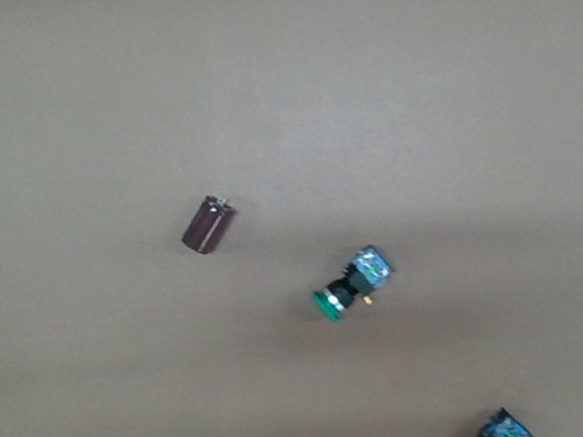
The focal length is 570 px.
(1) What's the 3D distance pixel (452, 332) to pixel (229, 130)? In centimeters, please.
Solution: 30.1
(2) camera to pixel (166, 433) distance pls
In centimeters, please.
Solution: 59.2
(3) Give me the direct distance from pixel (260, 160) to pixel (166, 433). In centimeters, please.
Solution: 30.2
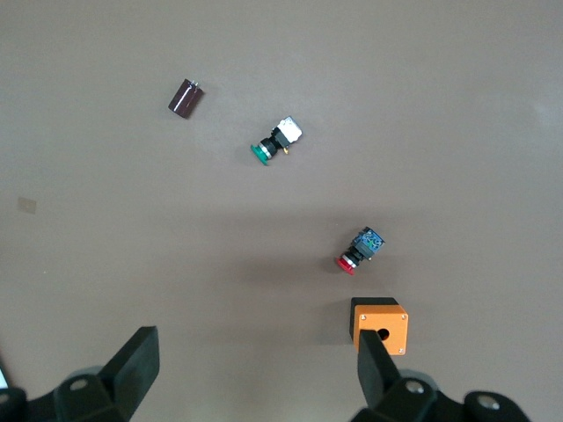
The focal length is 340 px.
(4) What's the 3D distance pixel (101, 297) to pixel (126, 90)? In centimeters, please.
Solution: 34.9
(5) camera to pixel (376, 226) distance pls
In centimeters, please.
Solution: 56.9
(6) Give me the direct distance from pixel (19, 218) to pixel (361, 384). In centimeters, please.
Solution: 63.4
